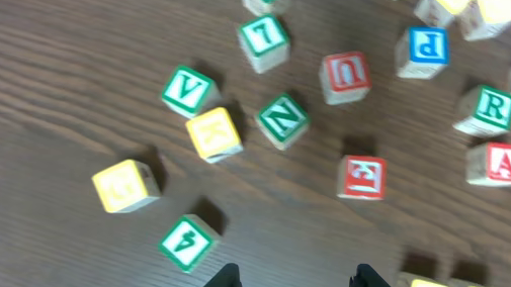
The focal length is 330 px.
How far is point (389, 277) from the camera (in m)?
0.263
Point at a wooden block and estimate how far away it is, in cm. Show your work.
Location: (281, 119)
Opposite edges: (267, 135), (299, 106)
Size in pixels = sqrt((299 - 267)**2 + (135 - 106)**2) = 43 px
True size ~ 3.3 cm
Depth = focal length * true size / size in pixels = 330 * 3.3 / 43 = 25.3 cm
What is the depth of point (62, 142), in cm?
26.4
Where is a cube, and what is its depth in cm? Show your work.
Location: (261, 33)
Opposite edges: (253, 20), (277, 65)
Size in pixels = sqrt((277 - 253)**2 + (65 - 20)**2) = 51 px
True size ~ 3.9 cm
Depth = focal length * true size / size in pixels = 330 * 3.9 / 51 = 25.2 cm
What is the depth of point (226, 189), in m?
0.266
